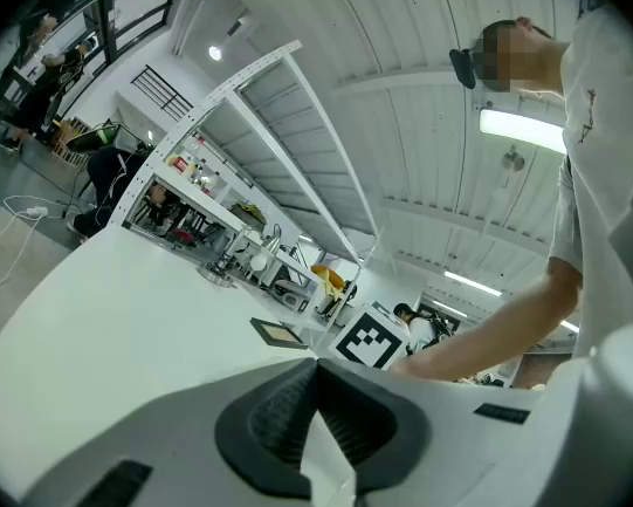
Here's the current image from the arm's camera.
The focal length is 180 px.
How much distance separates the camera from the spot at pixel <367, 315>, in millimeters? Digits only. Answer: 172
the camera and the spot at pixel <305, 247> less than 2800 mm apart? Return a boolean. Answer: false
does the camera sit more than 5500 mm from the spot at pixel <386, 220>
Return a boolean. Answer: false
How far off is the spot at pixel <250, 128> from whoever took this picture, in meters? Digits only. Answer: 0.654
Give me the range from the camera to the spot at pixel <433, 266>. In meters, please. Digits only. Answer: 3.596
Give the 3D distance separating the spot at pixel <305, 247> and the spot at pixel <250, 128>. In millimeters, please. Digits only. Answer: 3754
